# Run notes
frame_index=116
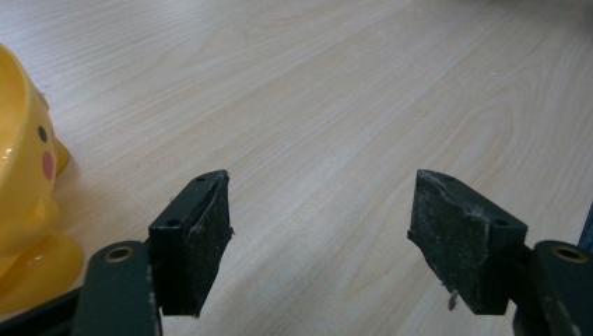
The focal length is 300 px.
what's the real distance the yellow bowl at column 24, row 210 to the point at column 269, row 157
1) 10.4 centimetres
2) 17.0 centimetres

1) 10.4 centimetres

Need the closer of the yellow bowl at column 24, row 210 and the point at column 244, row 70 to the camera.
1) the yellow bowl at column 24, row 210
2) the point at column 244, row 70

1) the yellow bowl at column 24, row 210

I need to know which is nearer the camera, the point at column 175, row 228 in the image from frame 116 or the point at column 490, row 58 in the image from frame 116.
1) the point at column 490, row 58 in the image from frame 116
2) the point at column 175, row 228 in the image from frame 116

2) the point at column 175, row 228 in the image from frame 116

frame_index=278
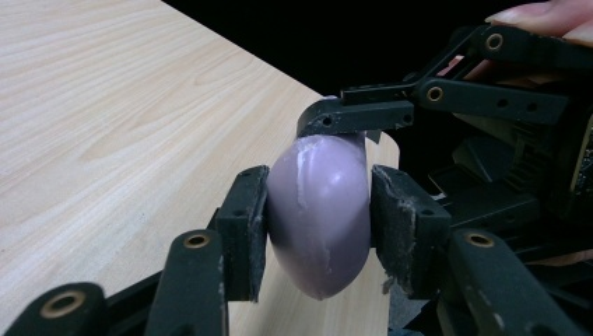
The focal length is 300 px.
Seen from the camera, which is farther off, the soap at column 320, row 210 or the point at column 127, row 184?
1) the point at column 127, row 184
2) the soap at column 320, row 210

1) the point at column 127, row 184

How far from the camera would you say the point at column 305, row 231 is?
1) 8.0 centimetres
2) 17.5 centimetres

1) 8.0 centimetres

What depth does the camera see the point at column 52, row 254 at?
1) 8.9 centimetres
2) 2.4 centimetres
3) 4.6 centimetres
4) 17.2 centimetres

4) 17.2 centimetres

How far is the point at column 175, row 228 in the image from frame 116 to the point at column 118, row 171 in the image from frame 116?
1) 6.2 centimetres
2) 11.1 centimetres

2) 11.1 centimetres

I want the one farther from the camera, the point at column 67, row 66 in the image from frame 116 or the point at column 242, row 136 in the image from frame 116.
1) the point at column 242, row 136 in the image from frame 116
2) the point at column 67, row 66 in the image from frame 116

2) the point at column 67, row 66 in the image from frame 116

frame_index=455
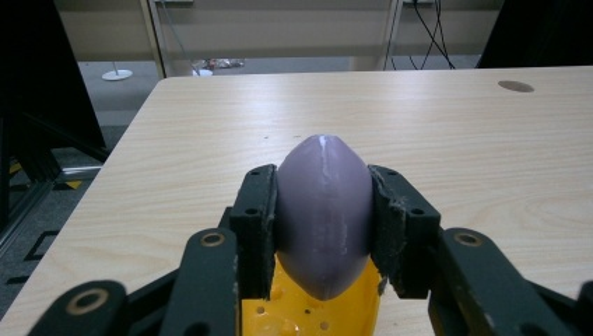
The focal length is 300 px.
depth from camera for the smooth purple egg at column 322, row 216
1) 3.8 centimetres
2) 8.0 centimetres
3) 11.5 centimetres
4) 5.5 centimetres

2) 8.0 centimetres

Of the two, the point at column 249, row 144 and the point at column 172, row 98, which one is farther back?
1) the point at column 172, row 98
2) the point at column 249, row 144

1) the point at column 172, row 98

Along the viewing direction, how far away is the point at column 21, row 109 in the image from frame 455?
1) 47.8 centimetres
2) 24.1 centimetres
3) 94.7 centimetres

3) 94.7 centimetres

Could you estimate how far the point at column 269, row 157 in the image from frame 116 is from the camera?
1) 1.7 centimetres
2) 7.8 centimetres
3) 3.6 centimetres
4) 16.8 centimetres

4) 16.8 centimetres

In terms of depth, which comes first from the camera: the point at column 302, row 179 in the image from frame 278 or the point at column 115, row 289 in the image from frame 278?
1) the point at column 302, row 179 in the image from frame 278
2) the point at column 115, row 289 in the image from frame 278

1) the point at column 302, row 179 in the image from frame 278

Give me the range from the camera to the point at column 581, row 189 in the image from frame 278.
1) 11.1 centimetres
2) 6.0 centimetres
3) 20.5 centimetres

1) 11.1 centimetres

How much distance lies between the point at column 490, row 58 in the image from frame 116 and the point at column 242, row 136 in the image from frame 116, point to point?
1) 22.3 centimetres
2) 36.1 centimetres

1) 22.3 centimetres

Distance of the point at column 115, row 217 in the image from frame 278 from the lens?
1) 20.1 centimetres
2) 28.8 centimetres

1) 20.1 centimetres

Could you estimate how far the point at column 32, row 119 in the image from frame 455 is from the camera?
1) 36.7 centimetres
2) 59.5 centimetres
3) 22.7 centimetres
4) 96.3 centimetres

4) 96.3 centimetres

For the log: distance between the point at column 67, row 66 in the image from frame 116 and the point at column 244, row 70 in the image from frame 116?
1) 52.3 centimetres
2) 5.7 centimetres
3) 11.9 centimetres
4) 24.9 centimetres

3) 11.9 centimetres

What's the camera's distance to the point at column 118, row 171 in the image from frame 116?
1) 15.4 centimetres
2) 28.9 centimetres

1) 15.4 centimetres

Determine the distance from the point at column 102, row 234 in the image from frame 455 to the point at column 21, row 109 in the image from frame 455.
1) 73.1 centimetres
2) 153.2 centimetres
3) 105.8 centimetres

3) 105.8 centimetres

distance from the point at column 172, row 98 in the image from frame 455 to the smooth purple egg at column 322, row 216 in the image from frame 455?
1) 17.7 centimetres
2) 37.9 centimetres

2) 37.9 centimetres

